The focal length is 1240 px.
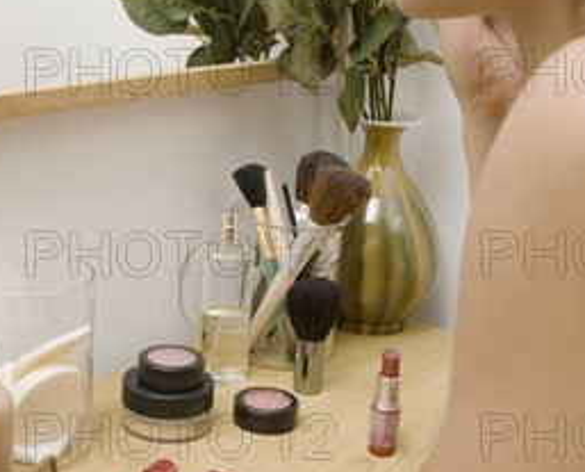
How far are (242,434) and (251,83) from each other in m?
0.36

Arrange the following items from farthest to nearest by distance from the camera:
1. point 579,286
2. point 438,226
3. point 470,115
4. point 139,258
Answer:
point 438,226
point 139,258
point 470,115
point 579,286

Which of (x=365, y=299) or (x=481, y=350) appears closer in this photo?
(x=481, y=350)

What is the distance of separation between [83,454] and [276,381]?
0.22 meters

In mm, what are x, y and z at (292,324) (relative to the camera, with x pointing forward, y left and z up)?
(1098, 0, -78)

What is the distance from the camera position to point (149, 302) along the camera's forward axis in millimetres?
1170

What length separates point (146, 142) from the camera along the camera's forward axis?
1.13m

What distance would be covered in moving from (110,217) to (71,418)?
0.73 ft

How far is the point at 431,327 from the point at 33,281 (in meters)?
0.47

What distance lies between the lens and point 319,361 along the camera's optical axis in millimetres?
1103

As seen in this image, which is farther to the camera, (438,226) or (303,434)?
(438,226)

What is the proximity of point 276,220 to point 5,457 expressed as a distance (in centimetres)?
39

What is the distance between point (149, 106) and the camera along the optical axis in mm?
1123

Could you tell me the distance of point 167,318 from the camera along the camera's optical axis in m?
1.19

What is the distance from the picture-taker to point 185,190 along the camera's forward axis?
119 cm

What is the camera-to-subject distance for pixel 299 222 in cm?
113

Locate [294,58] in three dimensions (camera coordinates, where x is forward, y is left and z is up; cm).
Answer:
(118, 0, 17)

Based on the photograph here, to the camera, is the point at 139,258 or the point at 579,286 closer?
the point at 579,286

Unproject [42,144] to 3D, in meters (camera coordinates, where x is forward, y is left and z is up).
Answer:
(1.03, 0.21, 0.08)

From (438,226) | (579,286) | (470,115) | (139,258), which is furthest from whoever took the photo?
(438,226)

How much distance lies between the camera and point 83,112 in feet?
3.47

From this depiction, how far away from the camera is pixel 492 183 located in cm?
59

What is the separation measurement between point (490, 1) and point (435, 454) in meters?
0.28
